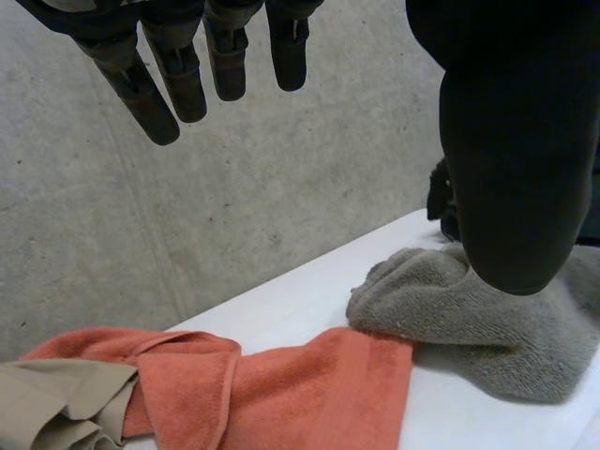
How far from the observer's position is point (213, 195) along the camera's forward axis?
66.0cm

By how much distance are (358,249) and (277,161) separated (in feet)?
0.803

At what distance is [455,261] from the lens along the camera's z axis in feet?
1.292

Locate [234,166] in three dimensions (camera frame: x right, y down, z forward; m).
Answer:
(-0.122, -0.114, 0.680)

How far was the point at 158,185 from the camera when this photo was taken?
1.996 feet

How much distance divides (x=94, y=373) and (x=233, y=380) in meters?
0.151

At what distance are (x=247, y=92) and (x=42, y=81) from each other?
32.0 cm

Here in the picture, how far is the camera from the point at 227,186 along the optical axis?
0.674m

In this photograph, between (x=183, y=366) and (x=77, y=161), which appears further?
(x=77, y=161)

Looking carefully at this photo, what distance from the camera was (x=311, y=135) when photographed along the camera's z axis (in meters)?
0.767

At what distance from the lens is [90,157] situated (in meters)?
0.553

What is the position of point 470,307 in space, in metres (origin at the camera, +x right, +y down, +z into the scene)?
(0.162, 0.076, 0.351)

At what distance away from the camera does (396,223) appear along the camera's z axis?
0.890 metres

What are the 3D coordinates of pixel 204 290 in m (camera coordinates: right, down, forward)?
(-0.172, 0.112, 0.661)

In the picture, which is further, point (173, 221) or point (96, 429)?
point (173, 221)

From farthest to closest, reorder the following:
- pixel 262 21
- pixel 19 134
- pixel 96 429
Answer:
1. pixel 262 21
2. pixel 19 134
3. pixel 96 429

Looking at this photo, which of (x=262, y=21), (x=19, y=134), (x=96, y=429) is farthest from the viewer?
(x=262, y=21)

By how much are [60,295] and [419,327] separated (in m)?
0.506

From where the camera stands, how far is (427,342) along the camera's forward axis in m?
0.401

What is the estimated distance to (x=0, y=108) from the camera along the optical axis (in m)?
0.492

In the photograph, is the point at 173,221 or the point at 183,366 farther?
the point at 173,221

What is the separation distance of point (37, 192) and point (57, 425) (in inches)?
13.83

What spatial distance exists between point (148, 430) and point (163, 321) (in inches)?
11.47
